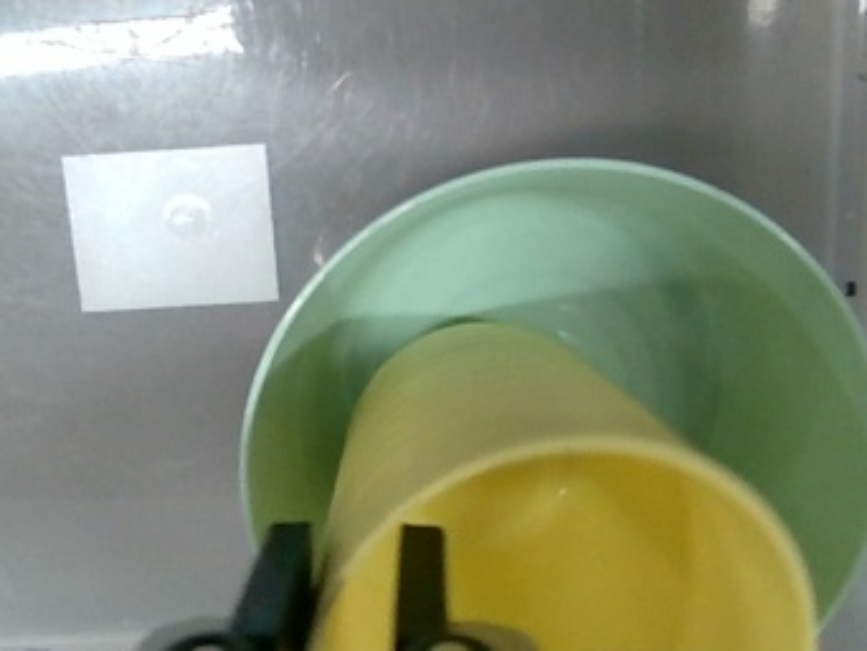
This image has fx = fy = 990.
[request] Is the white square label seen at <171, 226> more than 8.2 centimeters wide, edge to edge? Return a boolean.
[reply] false
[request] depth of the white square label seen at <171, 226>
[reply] 8.6 inches
